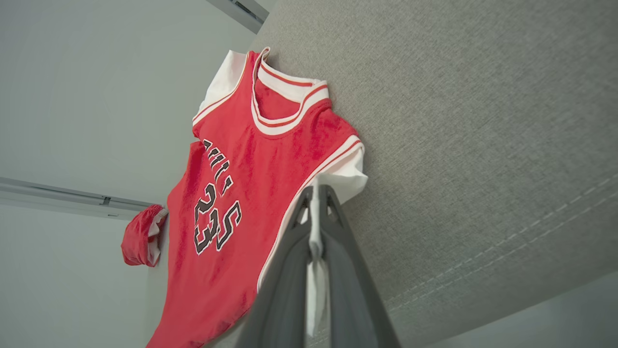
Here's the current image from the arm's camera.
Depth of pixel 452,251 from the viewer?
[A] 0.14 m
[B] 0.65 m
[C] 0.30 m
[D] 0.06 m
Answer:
A
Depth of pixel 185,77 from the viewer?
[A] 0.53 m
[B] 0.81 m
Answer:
B
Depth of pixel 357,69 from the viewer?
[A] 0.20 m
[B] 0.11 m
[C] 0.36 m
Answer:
A
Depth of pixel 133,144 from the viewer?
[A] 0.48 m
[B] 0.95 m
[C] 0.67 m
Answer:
B
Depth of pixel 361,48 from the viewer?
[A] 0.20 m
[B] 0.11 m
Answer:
A
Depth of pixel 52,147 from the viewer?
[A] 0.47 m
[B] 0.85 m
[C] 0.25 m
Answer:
B
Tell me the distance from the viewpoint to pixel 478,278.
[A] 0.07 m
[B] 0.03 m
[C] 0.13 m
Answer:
C
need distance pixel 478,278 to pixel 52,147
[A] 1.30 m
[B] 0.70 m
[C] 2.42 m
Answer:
A
